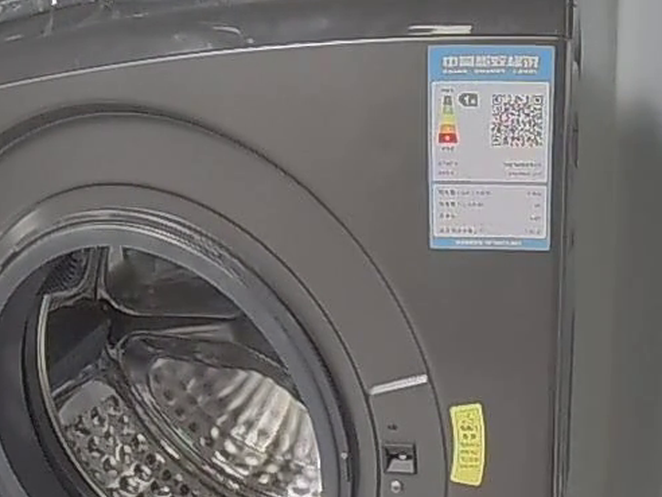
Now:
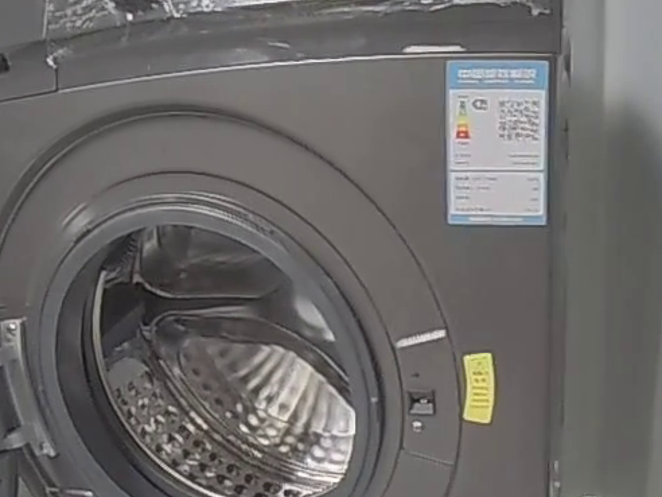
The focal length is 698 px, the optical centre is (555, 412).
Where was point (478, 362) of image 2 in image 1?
[466, 415]
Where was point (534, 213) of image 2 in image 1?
[535, 234]
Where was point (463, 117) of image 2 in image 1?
[448, 117]
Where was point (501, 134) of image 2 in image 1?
[495, 136]
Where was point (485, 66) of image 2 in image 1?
[475, 53]
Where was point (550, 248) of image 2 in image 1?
[555, 270]
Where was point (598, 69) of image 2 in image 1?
[610, 67]
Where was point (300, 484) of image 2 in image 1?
out of view
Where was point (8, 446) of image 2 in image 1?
out of view
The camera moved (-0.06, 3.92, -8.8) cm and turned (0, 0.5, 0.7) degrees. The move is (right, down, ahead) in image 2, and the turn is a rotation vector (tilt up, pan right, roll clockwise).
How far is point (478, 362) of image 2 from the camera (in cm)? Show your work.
In image 1: (466, 415)
Lens distortion: small
With the camera's turn undone = (466, 415) rotated by (0, -0.5, -0.7) degrees = (460, 416)
Parallax in y = 416 - 362 = 54 px
Pixels from centre = 416 - 412 = 4 px
Depth = (focal length * move down - pixels from centre * move ahead) / parallax = (698 * 3.92 - 4 * (-8.8)) / 54 = (2736.16 - (-35.2)) / 54 = 2771.36 / 54 = 51.3 cm
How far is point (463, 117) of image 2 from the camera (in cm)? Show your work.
In image 1: (448, 117)
Lens distortion: too large to triangulate
Depth by eye ~ 44.4 cm
